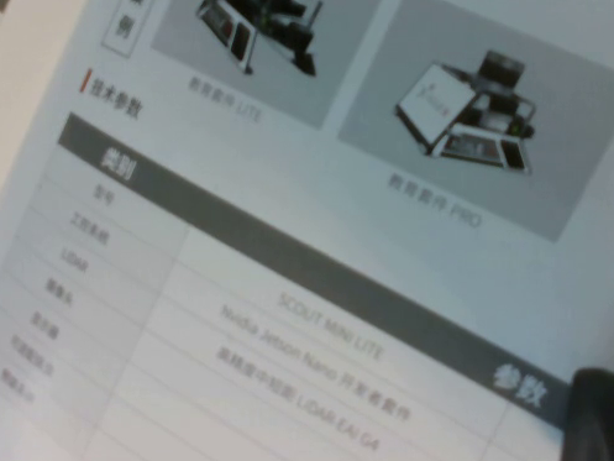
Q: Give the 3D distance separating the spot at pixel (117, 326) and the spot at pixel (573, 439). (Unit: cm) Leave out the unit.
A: 8.6
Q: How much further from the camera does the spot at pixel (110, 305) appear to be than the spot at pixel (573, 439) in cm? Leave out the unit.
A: 3.6
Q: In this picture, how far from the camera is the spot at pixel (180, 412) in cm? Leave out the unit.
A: 14.4
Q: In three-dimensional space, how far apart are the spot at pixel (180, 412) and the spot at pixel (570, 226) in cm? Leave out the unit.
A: 7.9
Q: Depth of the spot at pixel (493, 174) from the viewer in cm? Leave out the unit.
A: 12.8
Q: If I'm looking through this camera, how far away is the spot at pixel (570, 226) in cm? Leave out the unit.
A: 12.4
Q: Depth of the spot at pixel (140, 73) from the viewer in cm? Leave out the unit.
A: 15.1
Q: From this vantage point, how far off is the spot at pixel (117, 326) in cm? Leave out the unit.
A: 14.9
